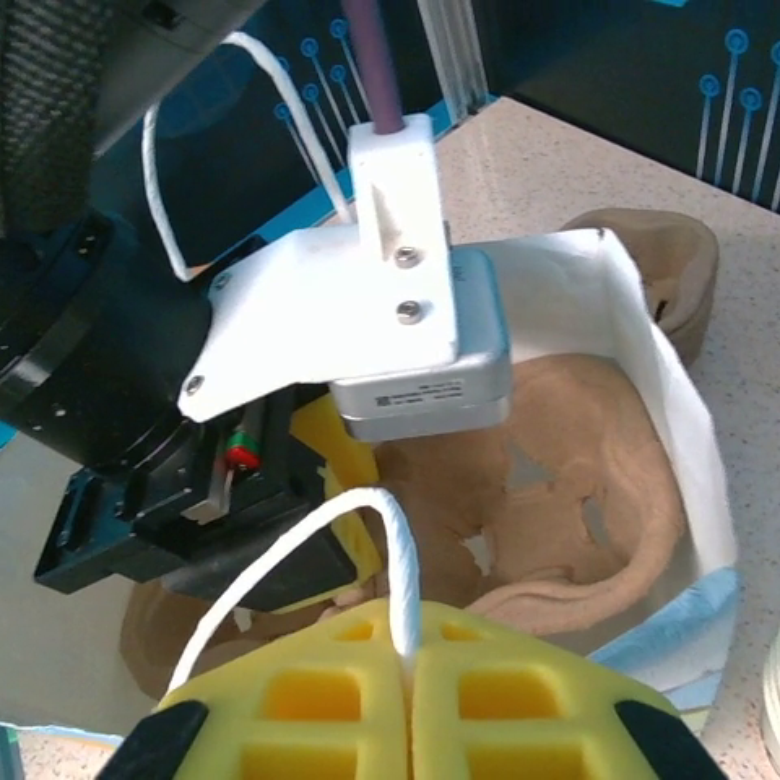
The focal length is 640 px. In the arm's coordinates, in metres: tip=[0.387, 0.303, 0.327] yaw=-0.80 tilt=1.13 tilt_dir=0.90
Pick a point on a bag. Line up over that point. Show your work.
Bag: pixel (681, 423)
Where the gripper would land: (408, 632)
Offset right in the picture ≈ 0.058 m
Offset up in the picture ≈ 0.066 m
Picture right, in the arm's axes = (cos(yaw), sin(yaw)) = (cos(-0.80), sin(-0.80)) = (0.697, -0.717)
Picture up, in the arm's axes = (-sin(yaw), cos(yaw)) = (0.717, 0.697)
Move = offset right × picture right + offset up × picture up = 0.058 × (0.697, -0.717) + 0.066 × (0.717, 0.697) = (0.088, 0.004) m
Target = tip + move = (0.387, 0.303) + (0.088, 0.004) = (0.475, 0.307) m
Distance to move = √(0.088² + 0.004²) = 0.088 m
Already lined up (within 0.02 m)? 0.088 ≥ 0.02, so no
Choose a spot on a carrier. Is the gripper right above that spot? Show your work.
Carrier: pixel (576, 457)
Where the gripper would land: (408, 632)
Offset right in the picture ≈ 0.033 m
Offset up in the picture ≈ 0.104 m
Picture right, in the arm's axes = (cos(yaw), sin(yaw)) = (cos(-0.80), sin(-0.80)) = (0.697, -0.717)
Picture up, in the arm's axes = (-sin(yaw), cos(yaw)) = (0.717, 0.697)
Move = offset right × picture right + offset up × picture up = 0.033 × (0.697, -0.717) + 0.104 × (0.717, 0.697) = (0.098, 0.049) m
Target = tip + move = (0.387, 0.303) + (0.098, 0.049) = (0.485, 0.352) m
Distance to move = √(0.098² + 0.049²) = 0.110 m
Lined up (within 0.02 m)? 0.110 ≥ 0.02, so no
